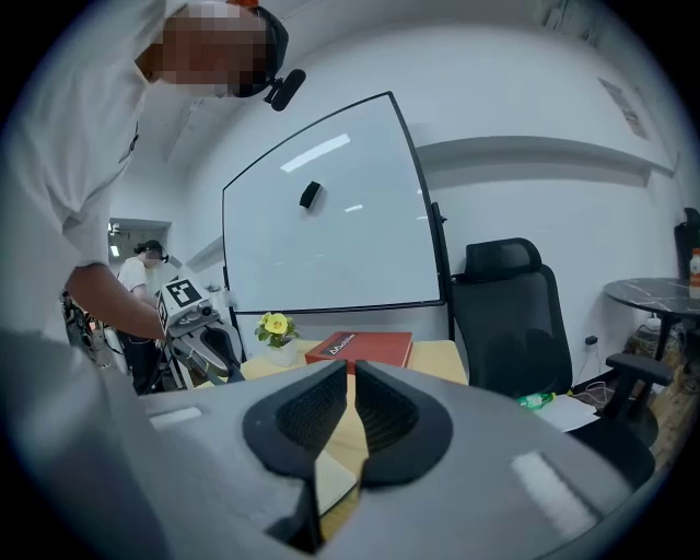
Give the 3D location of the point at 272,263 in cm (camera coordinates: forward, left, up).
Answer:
(76.6, 37.7, 8.3)

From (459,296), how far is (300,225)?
0.74 meters

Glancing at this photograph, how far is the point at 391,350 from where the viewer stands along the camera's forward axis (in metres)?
0.36

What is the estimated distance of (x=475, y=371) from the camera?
50.0 centimetres

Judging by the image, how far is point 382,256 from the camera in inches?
22.11

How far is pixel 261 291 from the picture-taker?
2.690 feet

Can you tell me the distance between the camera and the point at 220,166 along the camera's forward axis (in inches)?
49.20

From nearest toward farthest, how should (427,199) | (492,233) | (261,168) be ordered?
1. (427,199)
2. (492,233)
3. (261,168)

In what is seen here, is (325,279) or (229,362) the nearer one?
(229,362)

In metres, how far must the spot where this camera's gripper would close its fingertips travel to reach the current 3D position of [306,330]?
1.08

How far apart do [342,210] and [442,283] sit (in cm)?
43.9

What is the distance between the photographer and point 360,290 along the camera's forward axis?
603 mm

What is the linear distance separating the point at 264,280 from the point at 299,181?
0.52 meters

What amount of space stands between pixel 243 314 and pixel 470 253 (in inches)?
49.41

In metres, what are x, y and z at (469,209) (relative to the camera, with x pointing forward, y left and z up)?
(0.659, -0.571, 0.338)

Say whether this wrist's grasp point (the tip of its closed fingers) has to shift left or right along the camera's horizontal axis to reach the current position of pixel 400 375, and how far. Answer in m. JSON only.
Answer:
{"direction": "right", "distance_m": 0.034}

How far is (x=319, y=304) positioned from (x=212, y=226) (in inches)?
59.24

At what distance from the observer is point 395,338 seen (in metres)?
0.42

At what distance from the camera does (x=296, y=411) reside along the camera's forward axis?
2.40 inches

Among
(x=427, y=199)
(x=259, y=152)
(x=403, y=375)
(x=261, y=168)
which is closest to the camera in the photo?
(x=403, y=375)

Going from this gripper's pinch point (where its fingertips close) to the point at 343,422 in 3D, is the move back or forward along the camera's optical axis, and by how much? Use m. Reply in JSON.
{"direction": "forward", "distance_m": 0.105}

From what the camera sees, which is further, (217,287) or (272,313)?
(217,287)

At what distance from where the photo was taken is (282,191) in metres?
0.71

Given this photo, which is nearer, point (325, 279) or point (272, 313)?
point (325, 279)

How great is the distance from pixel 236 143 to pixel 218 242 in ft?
3.21

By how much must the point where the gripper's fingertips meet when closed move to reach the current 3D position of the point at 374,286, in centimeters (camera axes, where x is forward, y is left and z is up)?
(47.5, -9.3, 3.2)

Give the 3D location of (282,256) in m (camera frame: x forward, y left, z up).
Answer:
(0.736, 0.313, 0.109)
